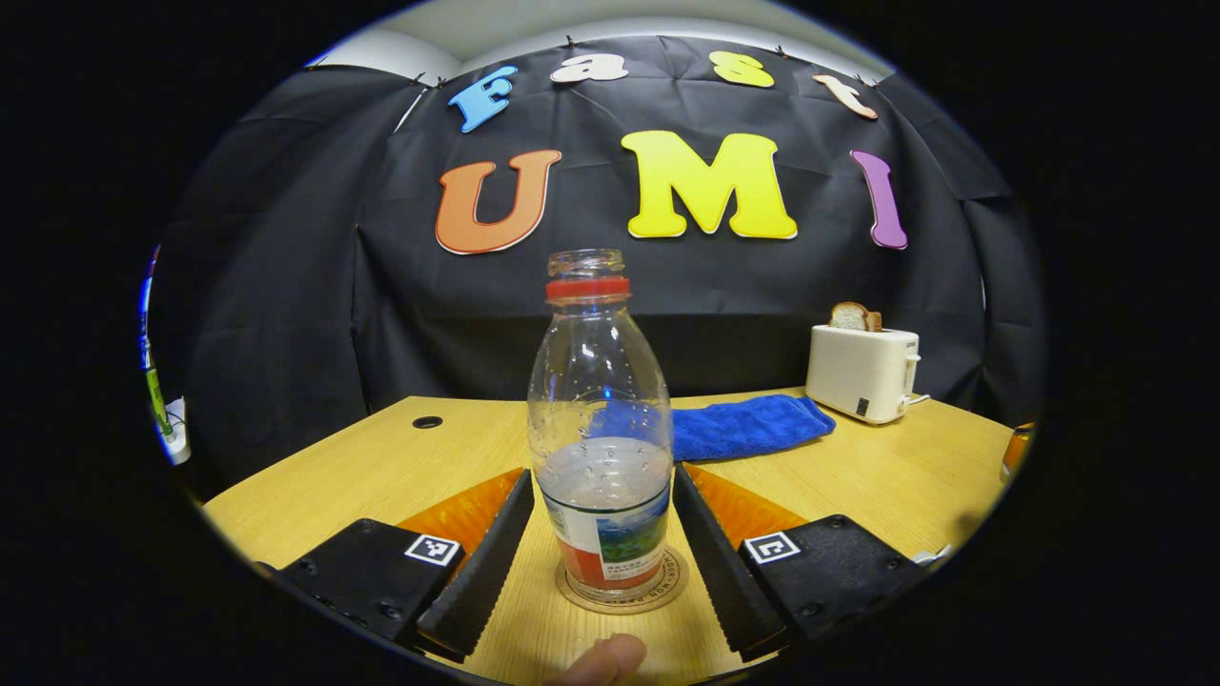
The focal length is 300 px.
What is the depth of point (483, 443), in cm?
36.2
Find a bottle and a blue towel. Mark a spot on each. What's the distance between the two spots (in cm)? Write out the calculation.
Bottle: pixel (599, 430), depth ≈ 9.8 cm
Blue towel: pixel (764, 425), depth ≈ 33.8 cm
Offset in the image plane ≈ 21.9 cm
Depth offset = 33.8 − 9.8 = 24.0 cm
Distance = √(offset in the image plane² + depth offset²) = √(21.9² + 24.0²) = 32.5 cm
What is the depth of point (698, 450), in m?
0.313
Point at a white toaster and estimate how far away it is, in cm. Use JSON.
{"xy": [862, 360], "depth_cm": 33.8}
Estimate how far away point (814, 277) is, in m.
0.479
